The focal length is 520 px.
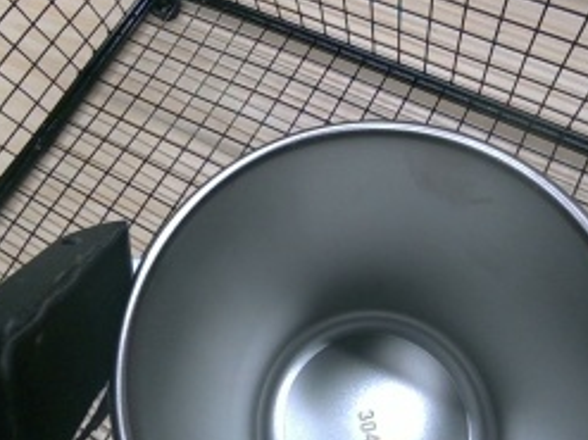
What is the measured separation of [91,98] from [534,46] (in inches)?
8.20

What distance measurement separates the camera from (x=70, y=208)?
0.236m

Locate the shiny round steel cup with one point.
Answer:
[386,317]

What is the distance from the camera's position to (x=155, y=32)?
0.261 m

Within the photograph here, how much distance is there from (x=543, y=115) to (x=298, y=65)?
110 mm

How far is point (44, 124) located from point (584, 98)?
23.9 cm

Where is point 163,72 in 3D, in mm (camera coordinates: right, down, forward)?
(-63, -72, 253)

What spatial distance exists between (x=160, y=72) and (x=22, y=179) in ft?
0.267

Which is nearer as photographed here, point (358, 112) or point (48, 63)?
point (358, 112)

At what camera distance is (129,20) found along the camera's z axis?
10.27 inches

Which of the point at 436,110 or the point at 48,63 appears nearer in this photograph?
the point at 436,110

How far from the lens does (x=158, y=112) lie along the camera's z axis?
9.68 inches

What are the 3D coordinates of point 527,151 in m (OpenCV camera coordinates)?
(0.096, -0.028, 0.207)

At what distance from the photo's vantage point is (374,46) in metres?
0.238

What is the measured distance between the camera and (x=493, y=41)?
0.748ft

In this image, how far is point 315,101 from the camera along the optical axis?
23.4 centimetres

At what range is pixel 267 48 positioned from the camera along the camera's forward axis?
0.247 meters
